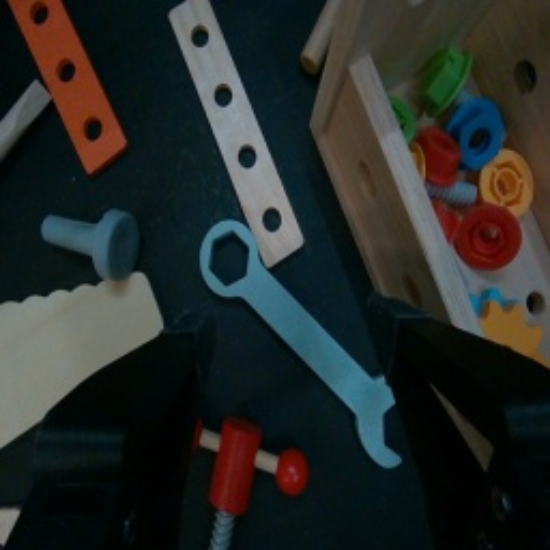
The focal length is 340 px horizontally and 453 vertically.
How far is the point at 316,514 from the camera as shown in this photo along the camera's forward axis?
20.5 centimetres

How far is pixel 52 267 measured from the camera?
206 mm

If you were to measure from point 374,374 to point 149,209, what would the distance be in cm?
16.3

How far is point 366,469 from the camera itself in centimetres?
20.8

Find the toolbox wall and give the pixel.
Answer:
(355, 151)

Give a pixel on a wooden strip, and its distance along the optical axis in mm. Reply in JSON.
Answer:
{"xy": [237, 129], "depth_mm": 216}

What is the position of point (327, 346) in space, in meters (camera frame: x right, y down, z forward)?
(0.031, 0.034, 0.209)

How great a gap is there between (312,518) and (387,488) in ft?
0.160

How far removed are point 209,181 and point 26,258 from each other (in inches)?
4.62

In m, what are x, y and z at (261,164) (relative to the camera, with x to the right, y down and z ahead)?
(-0.010, -0.052, 0.215)

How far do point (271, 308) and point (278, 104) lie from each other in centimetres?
10.0

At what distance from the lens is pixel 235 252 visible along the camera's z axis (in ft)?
0.703

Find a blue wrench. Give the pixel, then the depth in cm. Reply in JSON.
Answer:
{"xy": [299, 336], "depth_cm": 20.9}

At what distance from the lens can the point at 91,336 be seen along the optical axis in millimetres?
206

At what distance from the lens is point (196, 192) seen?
0.214m

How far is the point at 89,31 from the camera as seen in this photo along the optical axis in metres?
0.220

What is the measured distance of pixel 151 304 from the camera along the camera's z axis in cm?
20.7
